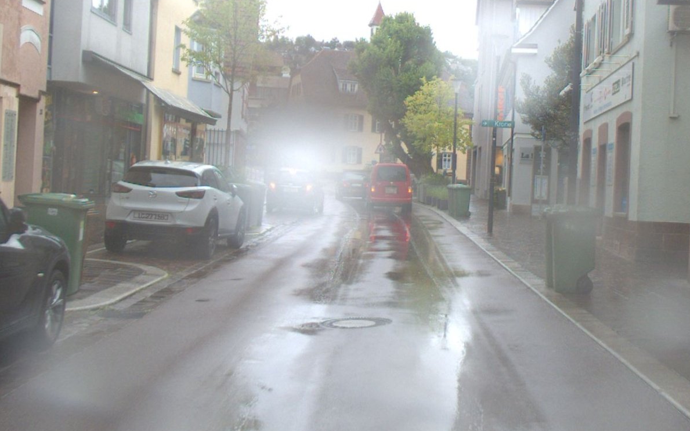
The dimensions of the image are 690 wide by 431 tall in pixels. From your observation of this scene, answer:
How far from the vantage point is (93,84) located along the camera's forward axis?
2391 centimetres

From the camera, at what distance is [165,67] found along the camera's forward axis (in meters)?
31.4

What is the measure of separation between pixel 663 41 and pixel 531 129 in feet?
66.7

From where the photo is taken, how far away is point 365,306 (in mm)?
10904

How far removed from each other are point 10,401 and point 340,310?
4633 mm

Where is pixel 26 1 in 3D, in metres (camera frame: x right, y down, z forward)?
(-6.84, -4.41, 20.59)

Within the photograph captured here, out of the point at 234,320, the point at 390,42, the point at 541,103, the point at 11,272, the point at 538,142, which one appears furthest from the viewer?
the point at 390,42

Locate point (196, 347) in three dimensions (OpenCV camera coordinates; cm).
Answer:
(-127, 108, 823)

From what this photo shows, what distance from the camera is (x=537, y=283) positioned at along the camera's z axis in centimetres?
1310

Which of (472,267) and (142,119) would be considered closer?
(472,267)

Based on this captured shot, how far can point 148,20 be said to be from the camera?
2891 centimetres

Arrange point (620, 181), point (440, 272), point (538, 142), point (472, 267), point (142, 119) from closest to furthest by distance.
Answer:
point (472, 267) < point (620, 181) < point (142, 119) < point (538, 142) < point (440, 272)

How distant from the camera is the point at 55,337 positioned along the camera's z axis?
26.3 ft

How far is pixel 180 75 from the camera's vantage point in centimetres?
3365

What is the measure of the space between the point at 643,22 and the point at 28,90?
13163 mm

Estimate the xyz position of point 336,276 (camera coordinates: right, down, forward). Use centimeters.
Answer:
(-11, 84, 1359)

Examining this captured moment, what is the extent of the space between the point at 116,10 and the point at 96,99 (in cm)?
272

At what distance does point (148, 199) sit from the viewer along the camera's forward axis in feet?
50.6

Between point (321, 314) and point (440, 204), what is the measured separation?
101ft

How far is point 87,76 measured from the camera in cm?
2336

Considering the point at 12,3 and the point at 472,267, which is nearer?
the point at 472,267

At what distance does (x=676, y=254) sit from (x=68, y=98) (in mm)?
16141
